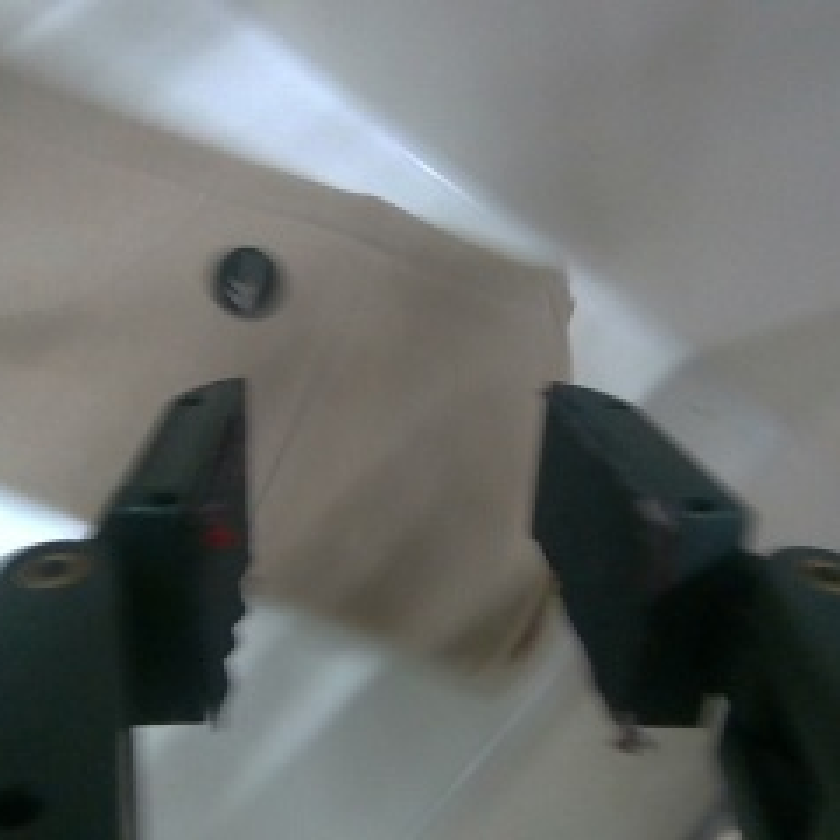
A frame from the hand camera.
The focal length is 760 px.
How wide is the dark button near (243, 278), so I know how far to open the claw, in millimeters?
15 millimeters
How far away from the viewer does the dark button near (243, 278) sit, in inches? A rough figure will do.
7 inches
